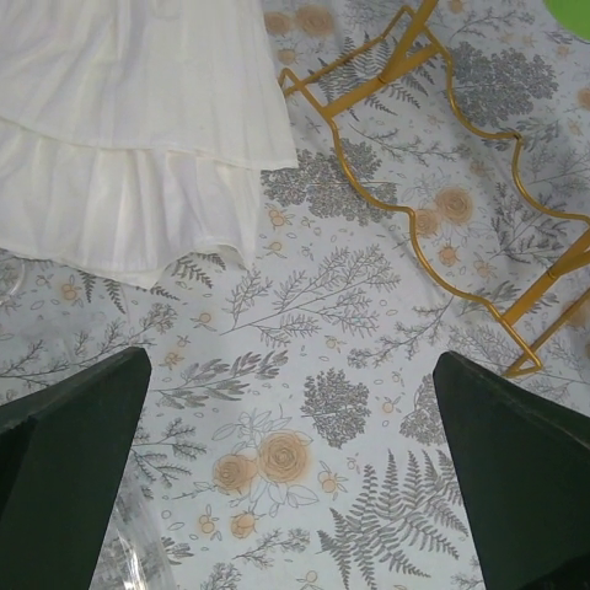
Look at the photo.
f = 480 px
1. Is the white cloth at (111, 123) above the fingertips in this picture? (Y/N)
Y
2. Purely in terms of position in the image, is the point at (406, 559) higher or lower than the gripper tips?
lower
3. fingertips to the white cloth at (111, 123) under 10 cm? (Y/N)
N
